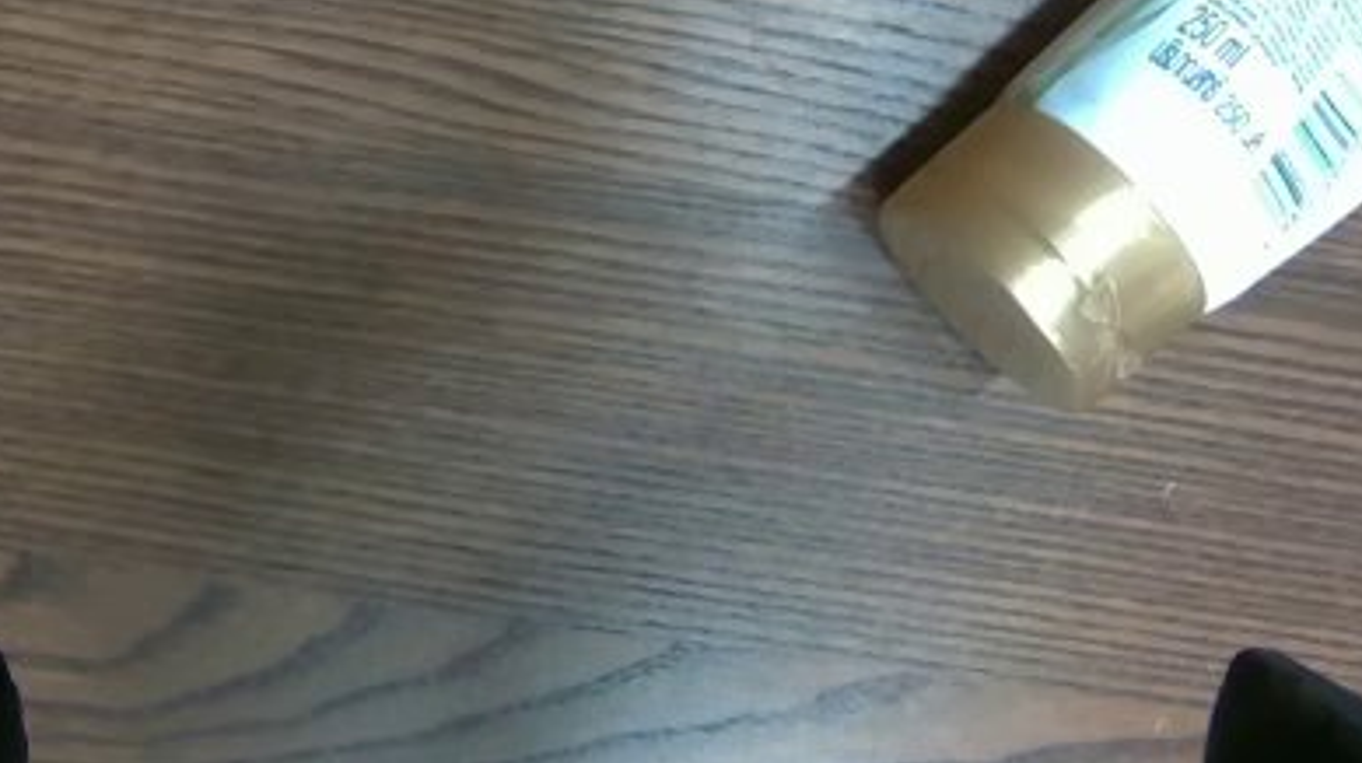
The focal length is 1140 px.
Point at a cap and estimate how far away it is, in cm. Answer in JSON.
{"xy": [1038, 250], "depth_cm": 17.1}
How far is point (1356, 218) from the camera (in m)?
0.214
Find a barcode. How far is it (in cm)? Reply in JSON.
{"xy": [1342, 120], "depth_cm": 17.2}
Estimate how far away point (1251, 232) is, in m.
0.171
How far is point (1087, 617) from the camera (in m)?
0.229
